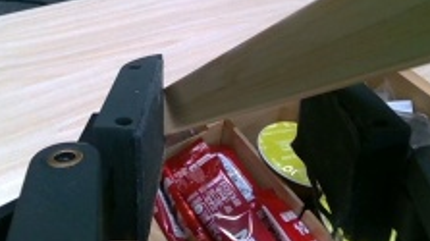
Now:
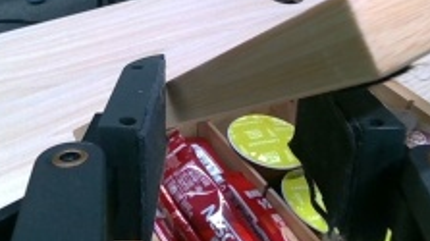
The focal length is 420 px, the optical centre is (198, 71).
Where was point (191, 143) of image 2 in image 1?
[217, 154]
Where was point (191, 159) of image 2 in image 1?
[219, 173]
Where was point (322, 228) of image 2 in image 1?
out of view
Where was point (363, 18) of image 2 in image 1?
moved
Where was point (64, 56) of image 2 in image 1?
[71, 44]
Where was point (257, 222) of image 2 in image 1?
out of view
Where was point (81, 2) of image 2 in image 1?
out of view
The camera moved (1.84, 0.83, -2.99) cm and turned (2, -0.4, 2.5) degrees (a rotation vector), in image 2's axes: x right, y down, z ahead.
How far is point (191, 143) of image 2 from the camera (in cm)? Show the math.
Match in image 1: (217, 154)
Lens distortion: small
With the camera's turn undone = (217, 154) rotated by (-2, 0.4, -2.5) degrees = (224, 168)
Parallax in x = 224 - 191 = 33 px
Pixels from centre = 224 - 198 = 26 px
Depth = (focal length * move right - pixels from centre * move ahead) / parallax = (420 * 1.84 - 26 * (-2.99)) / 33 = (772.8 - (-77.74)) / 33 = 850.54 / 33 = 25.8 cm
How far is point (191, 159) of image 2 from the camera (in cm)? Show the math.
Match in image 1: (219, 173)
Lens distortion: small
With the camera's turn undone = (219, 173) rotated by (-2, 0.4, -2.5) degrees = (227, 188)
Parallax in x = 227 - 191 = 36 px
Pixels from centre = 227 - 198 = 29 px
Depth = (focal length * move right - pixels from centre * move ahead) / parallax = (420 * 1.84 - 29 * (-2.99)) / 36 = (772.8 - (-86.71)) / 36 = 859.51 / 36 = 23.9 cm
